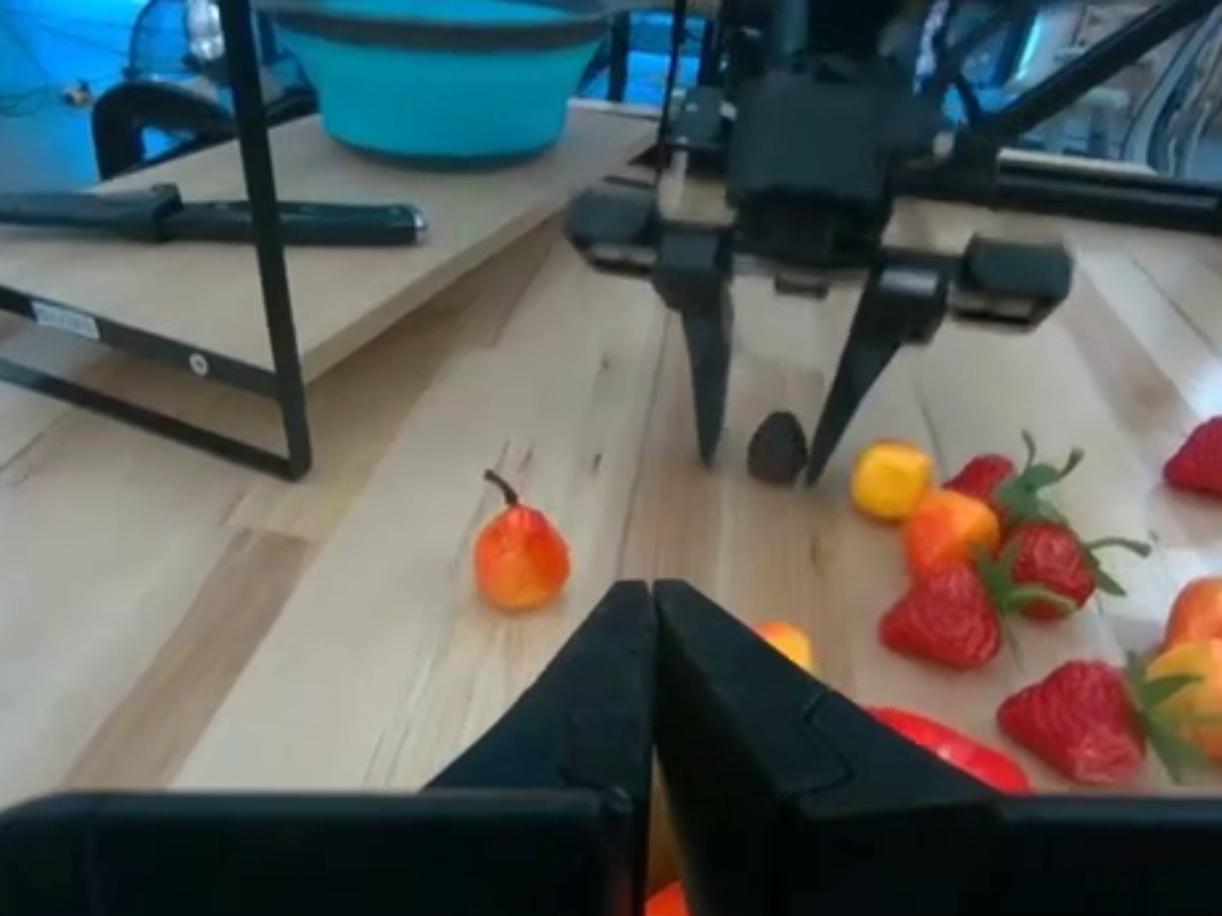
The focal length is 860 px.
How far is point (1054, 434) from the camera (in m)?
0.383
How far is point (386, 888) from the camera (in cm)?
3.5
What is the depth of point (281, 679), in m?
0.244
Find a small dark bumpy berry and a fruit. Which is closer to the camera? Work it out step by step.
Small dark bumpy berry: at (779, 436), depth ≈ 33.3 cm
Fruit: at (521, 566), depth ≈ 26.3 cm
Compare the depths: 26.3 < 33.3
Closer to the camera: fruit
